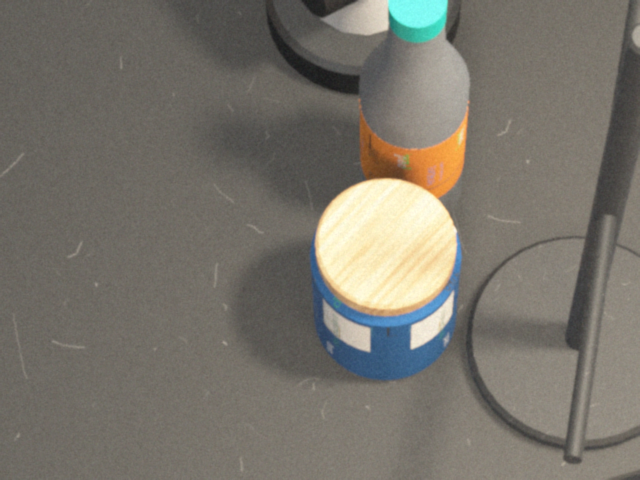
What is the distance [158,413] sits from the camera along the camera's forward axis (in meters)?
1.397

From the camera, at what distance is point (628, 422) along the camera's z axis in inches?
54.12

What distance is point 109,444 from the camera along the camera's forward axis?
1391mm

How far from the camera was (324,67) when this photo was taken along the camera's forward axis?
1.445 metres

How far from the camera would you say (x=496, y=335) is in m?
1.396

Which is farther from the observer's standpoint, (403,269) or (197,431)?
(197,431)

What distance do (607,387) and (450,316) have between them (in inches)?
4.01

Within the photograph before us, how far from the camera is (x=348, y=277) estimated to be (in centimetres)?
130.4

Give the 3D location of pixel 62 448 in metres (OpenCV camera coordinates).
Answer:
(-0.148, 0.119, 1.390)

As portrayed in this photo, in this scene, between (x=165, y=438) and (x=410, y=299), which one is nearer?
(x=410, y=299)

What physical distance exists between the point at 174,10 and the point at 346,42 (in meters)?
0.119

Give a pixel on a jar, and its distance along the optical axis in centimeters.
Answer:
[385, 279], 130.3 centimeters

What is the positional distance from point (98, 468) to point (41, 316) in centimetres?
10.0

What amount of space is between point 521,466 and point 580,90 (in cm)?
24.1

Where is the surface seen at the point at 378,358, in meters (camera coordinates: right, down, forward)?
(0.033, 0.067, 1.362)

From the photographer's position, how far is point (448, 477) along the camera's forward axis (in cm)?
137.9

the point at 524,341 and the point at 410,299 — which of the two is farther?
the point at 524,341

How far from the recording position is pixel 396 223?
4.316 ft
